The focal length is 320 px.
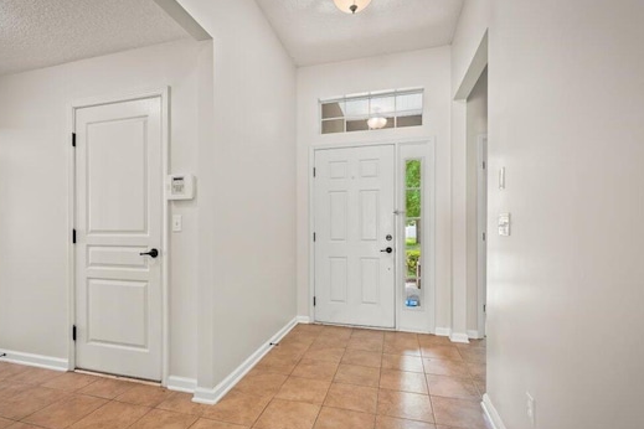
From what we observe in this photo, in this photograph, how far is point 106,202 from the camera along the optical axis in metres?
2.57

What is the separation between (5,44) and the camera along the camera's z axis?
2.48 meters

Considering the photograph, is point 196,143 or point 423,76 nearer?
point 196,143

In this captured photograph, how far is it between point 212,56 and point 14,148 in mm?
2242

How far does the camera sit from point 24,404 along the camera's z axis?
2.06m

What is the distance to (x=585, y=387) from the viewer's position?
107 cm

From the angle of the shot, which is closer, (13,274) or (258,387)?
(258,387)

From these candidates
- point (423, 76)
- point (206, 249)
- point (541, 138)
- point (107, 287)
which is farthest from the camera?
point (423, 76)

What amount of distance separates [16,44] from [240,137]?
195cm

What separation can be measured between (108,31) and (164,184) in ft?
4.09

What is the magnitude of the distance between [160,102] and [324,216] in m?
2.11

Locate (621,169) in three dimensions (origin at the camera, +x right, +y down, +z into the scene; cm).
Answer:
(80, -12, 94)

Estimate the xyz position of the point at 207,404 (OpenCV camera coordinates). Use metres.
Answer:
(-0.78, 1.29, 2.11)

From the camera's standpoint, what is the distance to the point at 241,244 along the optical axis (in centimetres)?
257

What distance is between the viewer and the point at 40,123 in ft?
9.05

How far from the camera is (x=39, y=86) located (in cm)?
279

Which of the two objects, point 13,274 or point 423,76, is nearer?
point 13,274

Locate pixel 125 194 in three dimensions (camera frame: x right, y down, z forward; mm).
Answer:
(-1588, -162, 2515)

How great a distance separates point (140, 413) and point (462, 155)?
11.7 feet

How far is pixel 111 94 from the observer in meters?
2.56

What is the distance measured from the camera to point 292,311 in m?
3.76

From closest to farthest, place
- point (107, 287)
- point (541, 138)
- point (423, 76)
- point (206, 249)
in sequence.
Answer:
point (541, 138)
point (206, 249)
point (107, 287)
point (423, 76)

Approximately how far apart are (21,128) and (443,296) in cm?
445
